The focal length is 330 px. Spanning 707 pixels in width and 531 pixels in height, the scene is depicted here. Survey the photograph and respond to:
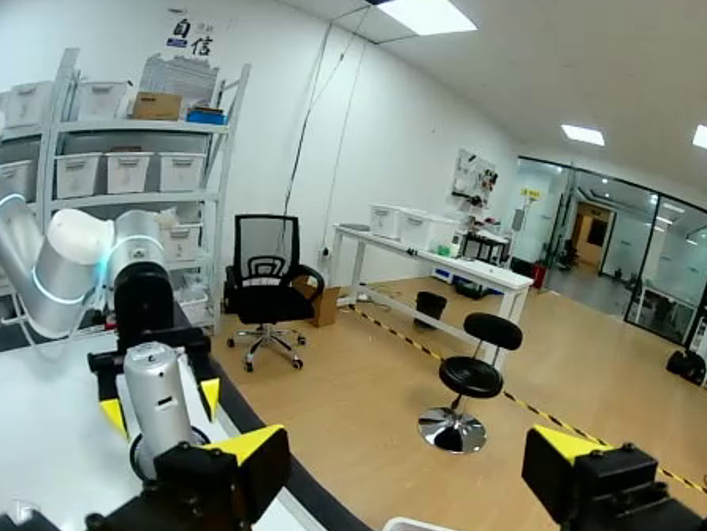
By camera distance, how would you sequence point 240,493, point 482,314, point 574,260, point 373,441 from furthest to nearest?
point 574,260, point 482,314, point 373,441, point 240,493

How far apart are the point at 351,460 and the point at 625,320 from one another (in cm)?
543.6

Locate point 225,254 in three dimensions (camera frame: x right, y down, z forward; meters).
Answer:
(-1.017, -0.110, 2.529)

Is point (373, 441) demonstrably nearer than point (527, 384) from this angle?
Yes

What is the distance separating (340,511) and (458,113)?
4.678 meters

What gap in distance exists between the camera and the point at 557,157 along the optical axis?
5.096m

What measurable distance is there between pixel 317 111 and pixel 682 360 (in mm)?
4862

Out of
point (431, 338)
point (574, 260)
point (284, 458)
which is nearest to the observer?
point (284, 458)

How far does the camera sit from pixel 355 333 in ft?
8.440

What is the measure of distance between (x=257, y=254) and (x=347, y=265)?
1.419 meters

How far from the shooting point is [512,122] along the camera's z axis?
455.7 cm

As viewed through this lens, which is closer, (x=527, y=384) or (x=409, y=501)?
(x=409, y=501)

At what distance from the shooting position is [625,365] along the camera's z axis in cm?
252.2

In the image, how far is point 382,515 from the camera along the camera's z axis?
100.5 centimetres

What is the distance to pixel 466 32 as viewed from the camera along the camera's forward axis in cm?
239.1

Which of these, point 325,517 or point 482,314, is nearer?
point 325,517

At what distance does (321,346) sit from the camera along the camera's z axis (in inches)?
89.79

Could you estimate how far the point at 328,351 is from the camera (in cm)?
223.9

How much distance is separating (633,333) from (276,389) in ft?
16.226

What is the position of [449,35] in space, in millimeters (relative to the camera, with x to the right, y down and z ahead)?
(796, -2231, 2539)

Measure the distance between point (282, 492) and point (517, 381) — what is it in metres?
2.285

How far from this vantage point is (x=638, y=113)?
2.426 m

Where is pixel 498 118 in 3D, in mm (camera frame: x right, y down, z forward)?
(2170, -2408, 4559)
